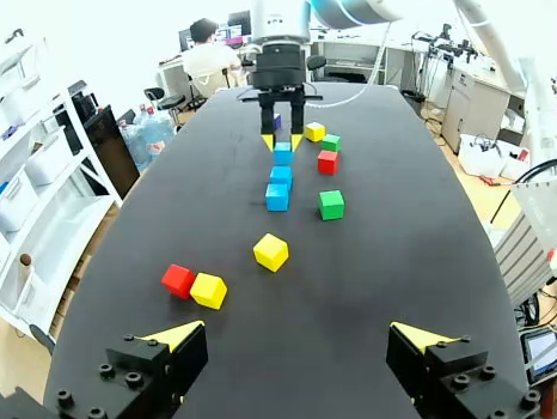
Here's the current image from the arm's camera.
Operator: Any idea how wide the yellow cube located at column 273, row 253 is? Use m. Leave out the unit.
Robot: 0.040
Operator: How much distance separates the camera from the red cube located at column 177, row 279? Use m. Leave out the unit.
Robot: 0.283
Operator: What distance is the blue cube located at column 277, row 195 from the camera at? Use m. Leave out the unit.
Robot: 0.369
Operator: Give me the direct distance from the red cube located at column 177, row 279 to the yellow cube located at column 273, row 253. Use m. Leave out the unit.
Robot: 0.125
